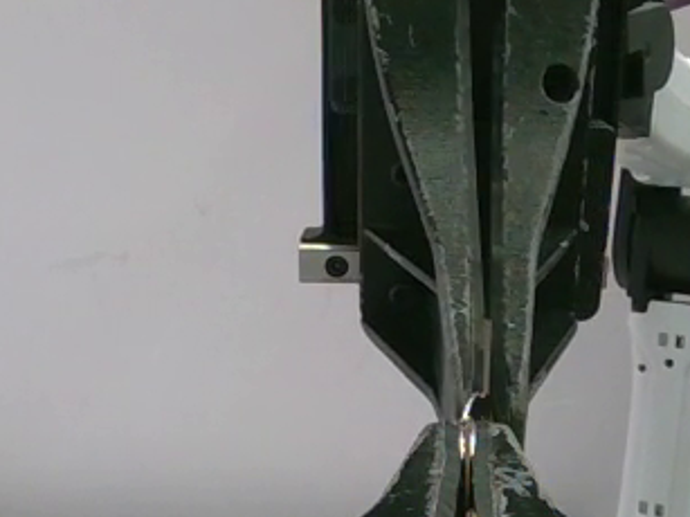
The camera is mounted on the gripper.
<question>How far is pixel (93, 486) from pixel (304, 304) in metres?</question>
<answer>Approx. 0.302m</answer>
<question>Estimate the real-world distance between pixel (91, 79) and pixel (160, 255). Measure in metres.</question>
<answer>Approx. 0.161m</answer>
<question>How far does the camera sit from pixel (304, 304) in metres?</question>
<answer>Approx. 0.899m</answer>
